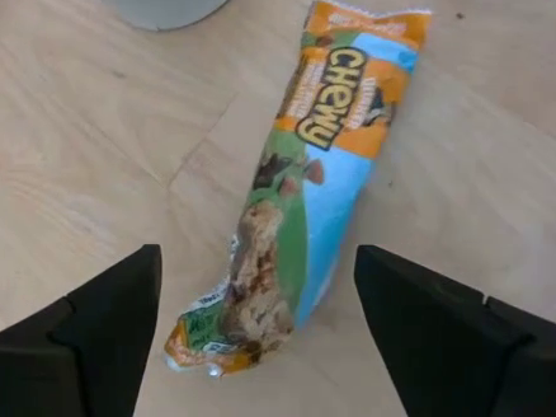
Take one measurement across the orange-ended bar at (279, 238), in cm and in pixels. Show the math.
Physical span ≈ 12.8 cm
Edges: (221, 374), (375, 15)
Apparent span = √((375 - 221)² + (374 - 15)²) = 391 px
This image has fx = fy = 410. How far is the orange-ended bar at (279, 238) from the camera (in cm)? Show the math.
Distance = focal length × physical span / apparent span = 410 × 12.8 / 391 = 13.4 cm
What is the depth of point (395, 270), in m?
0.09
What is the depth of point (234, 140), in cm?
15.6
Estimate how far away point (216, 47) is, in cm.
15.9
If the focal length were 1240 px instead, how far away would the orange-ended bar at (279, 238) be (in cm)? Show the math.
Distance = focal length × physical span / apparent span = 1240 × 12.8 / 391 = 40.6 cm
